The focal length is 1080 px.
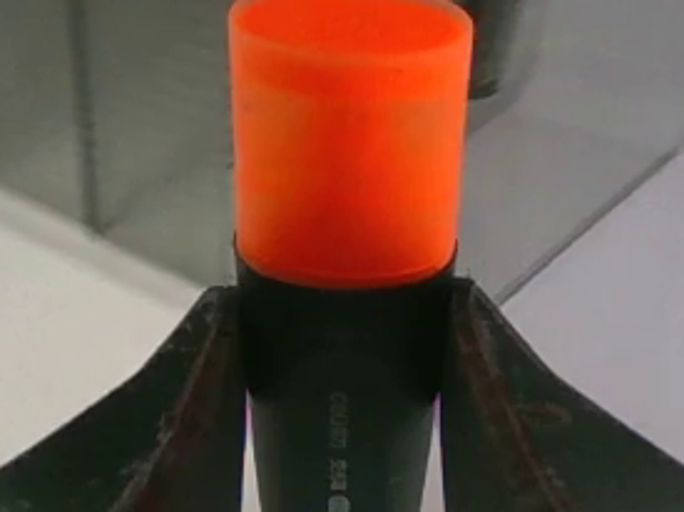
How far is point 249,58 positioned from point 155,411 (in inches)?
1.49

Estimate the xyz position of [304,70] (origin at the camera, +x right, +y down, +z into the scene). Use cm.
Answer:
(-0.4, -1.9, 10.7)

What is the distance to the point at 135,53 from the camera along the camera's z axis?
261mm

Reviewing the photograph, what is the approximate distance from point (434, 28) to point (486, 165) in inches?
8.93

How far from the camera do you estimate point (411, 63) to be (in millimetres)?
107

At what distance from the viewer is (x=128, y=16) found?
0.257 metres

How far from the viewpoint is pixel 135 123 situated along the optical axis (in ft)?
0.896

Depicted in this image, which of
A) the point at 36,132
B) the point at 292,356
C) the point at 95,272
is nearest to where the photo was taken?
the point at 292,356

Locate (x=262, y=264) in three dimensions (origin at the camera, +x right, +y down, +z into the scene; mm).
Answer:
(-9, 1, 125)

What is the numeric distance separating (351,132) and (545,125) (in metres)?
0.260

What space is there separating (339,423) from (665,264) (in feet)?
1.257

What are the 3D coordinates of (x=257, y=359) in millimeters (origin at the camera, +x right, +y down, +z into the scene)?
(-10, 13, 135)

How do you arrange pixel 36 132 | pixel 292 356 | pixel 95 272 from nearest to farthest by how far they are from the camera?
pixel 292 356
pixel 36 132
pixel 95 272

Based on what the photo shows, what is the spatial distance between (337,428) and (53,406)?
0.285 meters

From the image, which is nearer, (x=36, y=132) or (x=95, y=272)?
(x=36, y=132)

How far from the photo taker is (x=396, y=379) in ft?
0.441

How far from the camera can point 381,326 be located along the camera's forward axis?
0.129 metres

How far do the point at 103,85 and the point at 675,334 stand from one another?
0.317 metres

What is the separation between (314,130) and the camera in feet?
0.365

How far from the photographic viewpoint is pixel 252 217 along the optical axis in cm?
12.3

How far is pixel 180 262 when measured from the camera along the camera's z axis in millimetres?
288

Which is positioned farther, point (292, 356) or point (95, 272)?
point (95, 272)
